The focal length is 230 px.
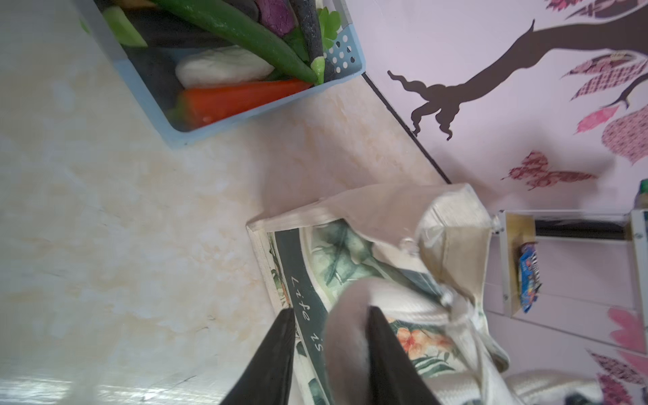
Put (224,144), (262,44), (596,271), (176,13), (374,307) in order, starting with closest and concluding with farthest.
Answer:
(374,307), (176,13), (262,44), (224,144), (596,271)

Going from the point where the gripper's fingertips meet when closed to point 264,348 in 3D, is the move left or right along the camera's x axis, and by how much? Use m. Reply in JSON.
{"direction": "left", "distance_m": 0.019}

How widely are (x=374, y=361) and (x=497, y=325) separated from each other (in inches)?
36.95

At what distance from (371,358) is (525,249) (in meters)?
0.59

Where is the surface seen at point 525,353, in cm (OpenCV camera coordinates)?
(59.3, 45.3, 67.8)

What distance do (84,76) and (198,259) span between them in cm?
19.9

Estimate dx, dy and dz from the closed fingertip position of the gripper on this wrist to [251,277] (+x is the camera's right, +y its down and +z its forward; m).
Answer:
(-0.099, 0.054, 0.204)

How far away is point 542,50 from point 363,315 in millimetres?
526

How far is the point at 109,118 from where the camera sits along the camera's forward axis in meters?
0.22

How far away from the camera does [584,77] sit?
390mm

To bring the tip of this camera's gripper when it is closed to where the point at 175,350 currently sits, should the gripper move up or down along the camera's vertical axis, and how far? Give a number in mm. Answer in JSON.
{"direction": "down", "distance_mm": 108}

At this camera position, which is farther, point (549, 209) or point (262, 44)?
point (549, 209)

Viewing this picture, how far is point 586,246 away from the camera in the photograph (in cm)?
68.8

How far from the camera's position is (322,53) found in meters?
0.30

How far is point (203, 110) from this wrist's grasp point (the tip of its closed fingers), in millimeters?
211

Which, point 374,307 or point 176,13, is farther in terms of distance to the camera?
point 176,13

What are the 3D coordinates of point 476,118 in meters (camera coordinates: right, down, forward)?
(0.348, -0.163, 0.531)

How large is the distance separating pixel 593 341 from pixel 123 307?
101.9 centimetres

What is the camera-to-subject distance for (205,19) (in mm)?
207

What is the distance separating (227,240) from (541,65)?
0.58 metres

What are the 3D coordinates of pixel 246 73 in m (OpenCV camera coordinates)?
(-0.095, -0.131, 0.264)

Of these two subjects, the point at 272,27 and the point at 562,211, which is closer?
the point at 272,27

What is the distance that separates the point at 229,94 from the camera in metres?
0.24

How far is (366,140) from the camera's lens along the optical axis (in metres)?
0.47

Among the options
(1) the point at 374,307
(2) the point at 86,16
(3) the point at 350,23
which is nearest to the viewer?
(1) the point at 374,307

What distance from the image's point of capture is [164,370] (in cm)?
23.6

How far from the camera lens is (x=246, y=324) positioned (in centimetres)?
29.0
